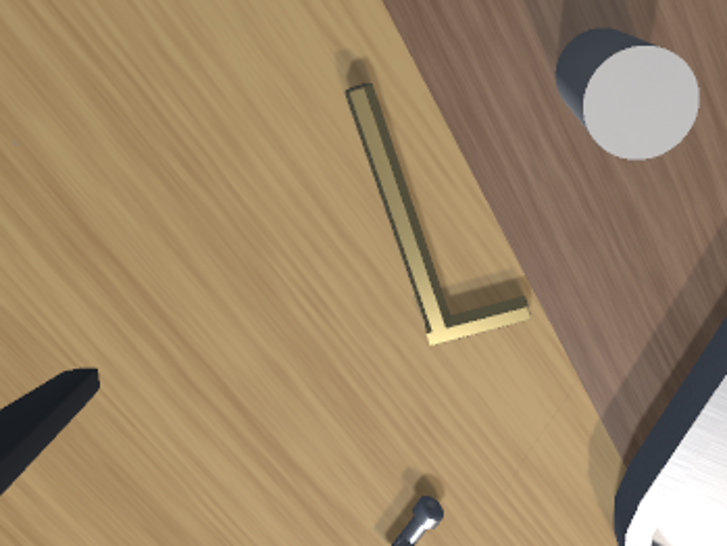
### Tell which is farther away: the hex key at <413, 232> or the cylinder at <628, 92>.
The hex key

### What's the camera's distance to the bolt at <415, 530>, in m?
0.232 meters

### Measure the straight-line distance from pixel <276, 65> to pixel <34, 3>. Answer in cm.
6.3 centimeters

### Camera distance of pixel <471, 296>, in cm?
20.5 centimeters

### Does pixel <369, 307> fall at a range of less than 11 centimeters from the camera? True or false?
False

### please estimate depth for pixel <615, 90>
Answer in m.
0.134 meters

